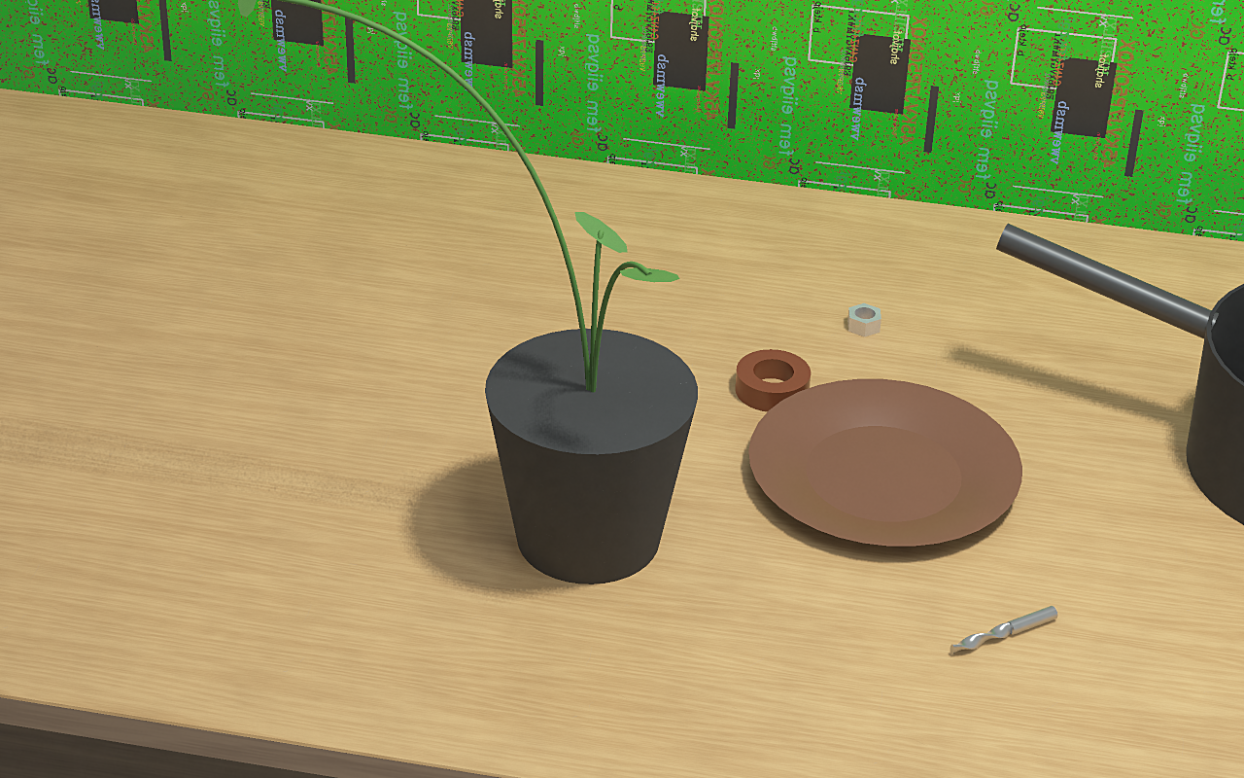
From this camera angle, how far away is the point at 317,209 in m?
2.148

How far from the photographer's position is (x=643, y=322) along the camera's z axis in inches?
79.56

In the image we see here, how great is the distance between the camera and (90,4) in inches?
92.71

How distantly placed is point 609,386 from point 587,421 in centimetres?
4.4

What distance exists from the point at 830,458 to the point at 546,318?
0.288 metres

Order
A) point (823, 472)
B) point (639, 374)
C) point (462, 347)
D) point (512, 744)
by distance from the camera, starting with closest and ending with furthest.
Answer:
point (512, 744), point (639, 374), point (823, 472), point (462, 347)

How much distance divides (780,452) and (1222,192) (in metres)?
0.607

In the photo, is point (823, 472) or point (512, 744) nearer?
point (512, 744)

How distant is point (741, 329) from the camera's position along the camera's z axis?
79.38 inches

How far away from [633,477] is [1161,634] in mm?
389

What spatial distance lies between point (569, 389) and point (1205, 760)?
496mm

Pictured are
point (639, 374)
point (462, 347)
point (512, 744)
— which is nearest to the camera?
point (512, 744)

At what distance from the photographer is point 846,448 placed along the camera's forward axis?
1.883m

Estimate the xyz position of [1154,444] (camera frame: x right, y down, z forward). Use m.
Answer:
(0.411, 0.043, 1.903)

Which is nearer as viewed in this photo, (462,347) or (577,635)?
(577,635)

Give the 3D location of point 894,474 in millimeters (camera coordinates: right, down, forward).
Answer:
(206, 64, 1859)

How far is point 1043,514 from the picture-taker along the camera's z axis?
183.0cm

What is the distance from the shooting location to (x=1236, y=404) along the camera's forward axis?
70.27 inches

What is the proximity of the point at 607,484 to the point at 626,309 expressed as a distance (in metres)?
0.378

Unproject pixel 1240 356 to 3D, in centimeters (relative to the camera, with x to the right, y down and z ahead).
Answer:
(48.2, -2.5, 192.0)

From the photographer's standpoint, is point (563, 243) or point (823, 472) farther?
point (823, 472)

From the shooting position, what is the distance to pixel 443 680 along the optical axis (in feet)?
5.478

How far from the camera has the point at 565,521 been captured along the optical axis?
1709 millimetres
